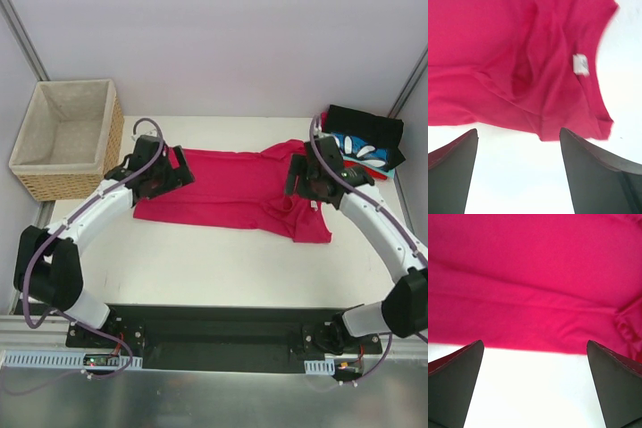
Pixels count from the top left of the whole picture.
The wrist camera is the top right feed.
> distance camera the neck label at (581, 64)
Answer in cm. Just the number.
26.9
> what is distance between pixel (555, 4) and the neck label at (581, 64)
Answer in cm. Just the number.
10.3
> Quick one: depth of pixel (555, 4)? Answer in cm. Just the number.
28.2
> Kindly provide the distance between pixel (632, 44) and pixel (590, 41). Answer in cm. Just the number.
6.6
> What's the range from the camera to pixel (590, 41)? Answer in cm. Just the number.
28.6
